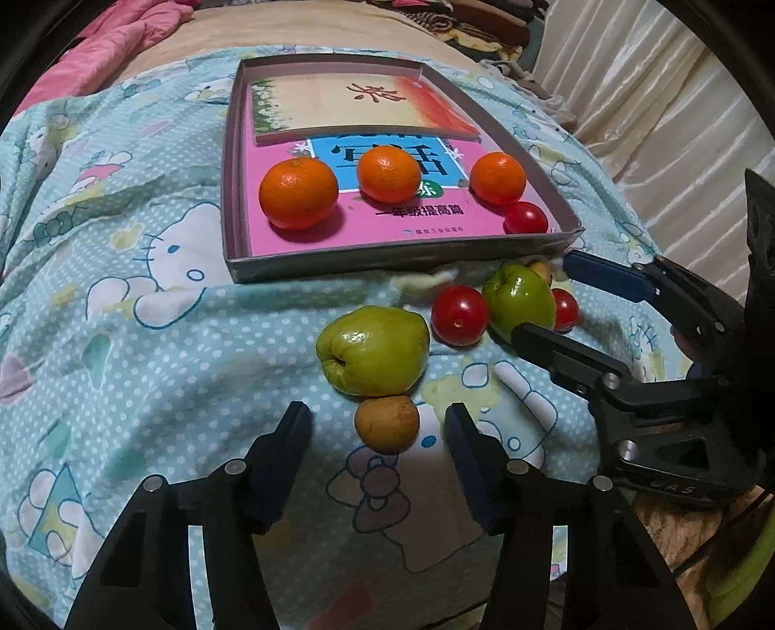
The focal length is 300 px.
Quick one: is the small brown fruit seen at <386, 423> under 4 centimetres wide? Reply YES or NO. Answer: YES.
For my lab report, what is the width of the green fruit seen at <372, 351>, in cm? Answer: 4.6 centimetres.
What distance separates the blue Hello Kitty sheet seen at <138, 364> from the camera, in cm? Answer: 9.7 centimetres.
